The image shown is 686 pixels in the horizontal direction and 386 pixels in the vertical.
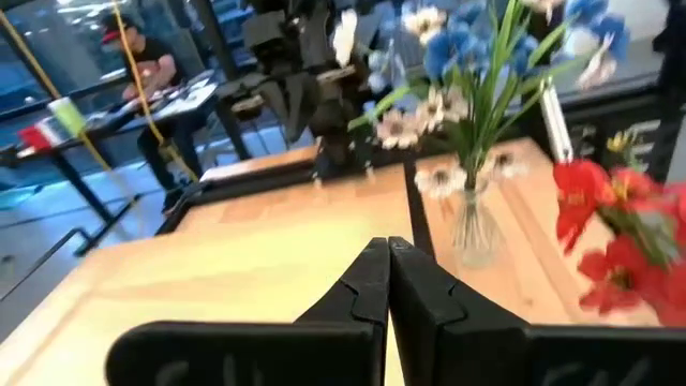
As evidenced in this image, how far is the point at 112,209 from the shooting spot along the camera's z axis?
9.562 feet

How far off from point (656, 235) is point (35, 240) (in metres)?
3.940

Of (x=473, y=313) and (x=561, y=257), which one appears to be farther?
(x=561, y=257)

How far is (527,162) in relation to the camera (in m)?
0.587

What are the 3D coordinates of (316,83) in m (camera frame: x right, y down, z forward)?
(-0.037, -0.144, 0.438)

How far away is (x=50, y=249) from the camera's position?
2.739 m

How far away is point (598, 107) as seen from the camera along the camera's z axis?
0.619 m

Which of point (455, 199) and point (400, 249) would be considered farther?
point (455, 199)

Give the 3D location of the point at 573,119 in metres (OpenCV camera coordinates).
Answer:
(0.412, -0.140, 0.622)

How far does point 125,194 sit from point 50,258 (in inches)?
28.44

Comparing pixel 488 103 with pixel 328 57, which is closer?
pixel 488 103

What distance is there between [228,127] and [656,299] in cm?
252.9

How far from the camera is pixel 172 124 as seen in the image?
212.6cm

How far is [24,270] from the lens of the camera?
254.6 centimetres

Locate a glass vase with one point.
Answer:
(471, 227)

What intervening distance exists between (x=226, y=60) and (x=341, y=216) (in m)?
0.884

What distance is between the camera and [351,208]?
0.356m

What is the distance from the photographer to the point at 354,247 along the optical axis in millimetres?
302
